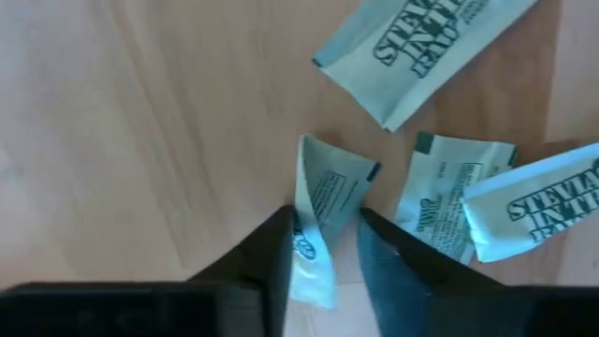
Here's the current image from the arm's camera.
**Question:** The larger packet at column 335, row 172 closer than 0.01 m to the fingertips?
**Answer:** no

